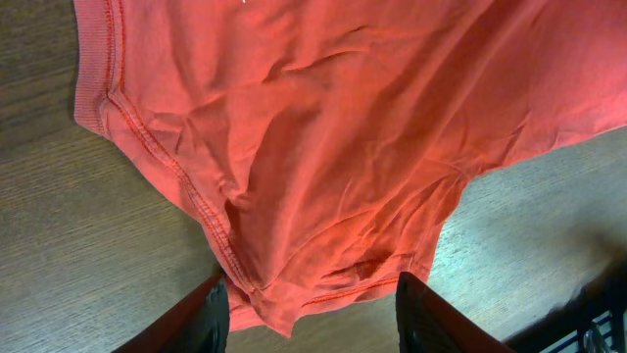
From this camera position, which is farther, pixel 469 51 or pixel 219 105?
pixel 469 51

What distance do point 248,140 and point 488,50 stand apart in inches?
7.86

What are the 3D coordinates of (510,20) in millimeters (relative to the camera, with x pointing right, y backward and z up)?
(157, -252, 126)

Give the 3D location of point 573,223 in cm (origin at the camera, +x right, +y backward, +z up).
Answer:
(26.2, -31.8, -4.6)

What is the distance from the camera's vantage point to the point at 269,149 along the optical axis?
0.207 m

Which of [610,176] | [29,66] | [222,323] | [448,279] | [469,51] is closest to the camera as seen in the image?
[222,323]

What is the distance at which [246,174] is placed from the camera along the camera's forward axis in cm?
20.5

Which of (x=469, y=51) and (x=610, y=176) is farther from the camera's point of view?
(x=610, y=176)

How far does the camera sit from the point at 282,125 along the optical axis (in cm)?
20.9

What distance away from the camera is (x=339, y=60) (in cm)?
21.7

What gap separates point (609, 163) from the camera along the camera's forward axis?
320mm

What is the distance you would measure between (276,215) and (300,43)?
11.3 centimetres

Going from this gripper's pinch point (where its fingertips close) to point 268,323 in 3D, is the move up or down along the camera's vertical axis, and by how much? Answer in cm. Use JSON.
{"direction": "down", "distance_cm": 5.3}

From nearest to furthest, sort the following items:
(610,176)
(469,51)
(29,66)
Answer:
(29,66) → (469,51) → (610,176)

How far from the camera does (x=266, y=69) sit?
20.4 cm

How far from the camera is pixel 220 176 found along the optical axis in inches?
7.90

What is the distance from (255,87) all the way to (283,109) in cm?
2.2

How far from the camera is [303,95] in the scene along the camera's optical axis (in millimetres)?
212

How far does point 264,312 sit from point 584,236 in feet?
1.113

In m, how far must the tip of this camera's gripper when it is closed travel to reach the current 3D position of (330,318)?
0.177

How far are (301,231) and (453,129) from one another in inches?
5.83

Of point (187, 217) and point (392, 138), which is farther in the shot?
point (392, 138)

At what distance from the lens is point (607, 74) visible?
0.296 meters

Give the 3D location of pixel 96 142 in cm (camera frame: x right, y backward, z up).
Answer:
(-12.9, -18.6, 2.0)

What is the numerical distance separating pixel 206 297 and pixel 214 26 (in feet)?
0.557

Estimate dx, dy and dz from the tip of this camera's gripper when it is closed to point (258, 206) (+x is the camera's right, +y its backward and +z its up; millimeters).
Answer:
(-36, -109, 15)

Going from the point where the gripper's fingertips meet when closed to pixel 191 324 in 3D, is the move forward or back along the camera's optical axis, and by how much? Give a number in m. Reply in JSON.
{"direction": "back", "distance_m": 0.027}
